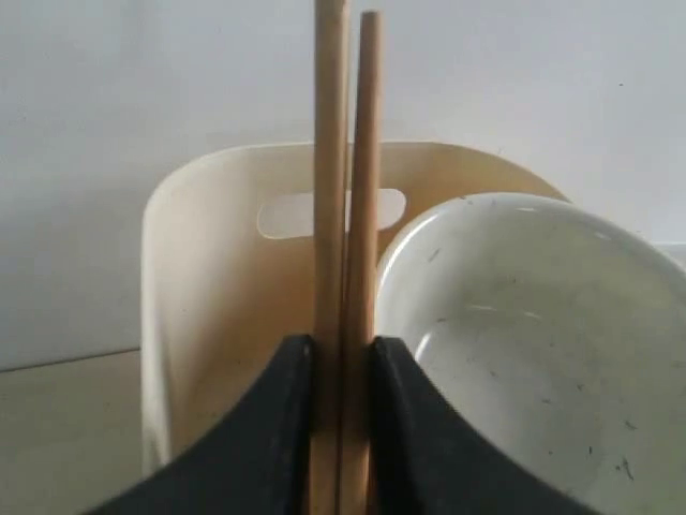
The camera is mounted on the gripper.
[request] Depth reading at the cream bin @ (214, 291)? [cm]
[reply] 24.8
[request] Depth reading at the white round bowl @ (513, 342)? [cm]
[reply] 20.1
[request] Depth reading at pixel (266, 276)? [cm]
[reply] 27.1
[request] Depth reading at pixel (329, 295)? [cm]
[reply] 10.7
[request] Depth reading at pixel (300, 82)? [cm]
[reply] 23.4
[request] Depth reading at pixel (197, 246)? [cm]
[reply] 21.3
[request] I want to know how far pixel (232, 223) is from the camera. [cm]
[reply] 23.5
